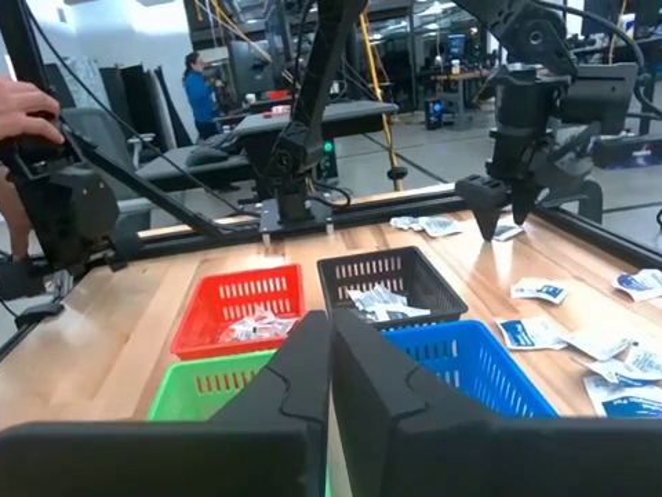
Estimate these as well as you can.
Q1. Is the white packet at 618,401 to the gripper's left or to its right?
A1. I'd say right.

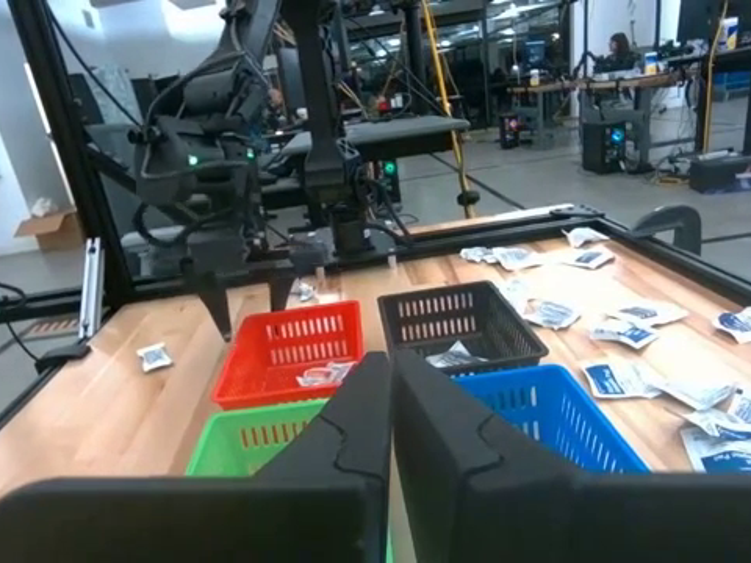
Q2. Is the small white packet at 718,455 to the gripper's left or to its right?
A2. I'd say right.

